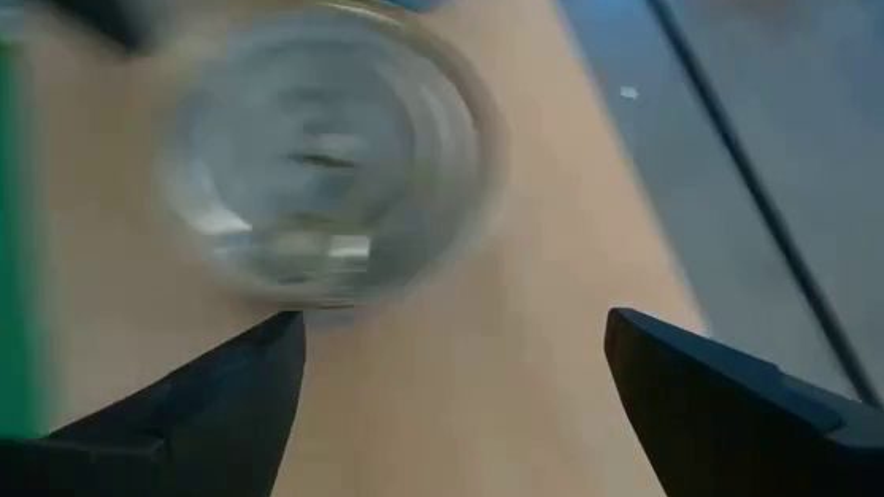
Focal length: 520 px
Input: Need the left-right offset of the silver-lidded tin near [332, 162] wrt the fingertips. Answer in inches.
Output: 1.5 in left.
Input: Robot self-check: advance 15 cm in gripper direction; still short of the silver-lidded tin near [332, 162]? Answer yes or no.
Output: No.
